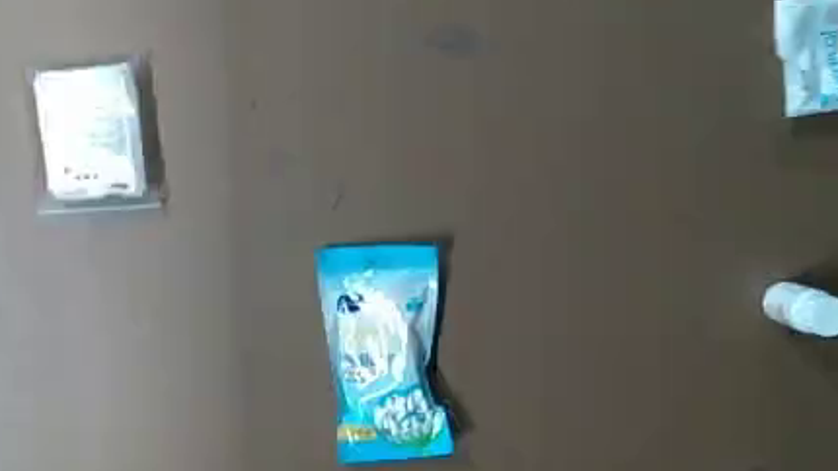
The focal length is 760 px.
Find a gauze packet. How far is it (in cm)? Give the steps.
Position in the image: (377, 289)
Edges: (376, 245), (392, 460)
Size in the image = √((392 - 376)² + (460 - 245)²) = 216 px
Physical size ≈ 17.3 cm
Depth = focal length · physical size / size in the image = 760 · 17.3 / 216 = 60.9 cm
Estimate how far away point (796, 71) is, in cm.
57.0
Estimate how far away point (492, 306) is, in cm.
59.9
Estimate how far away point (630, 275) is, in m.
0.594
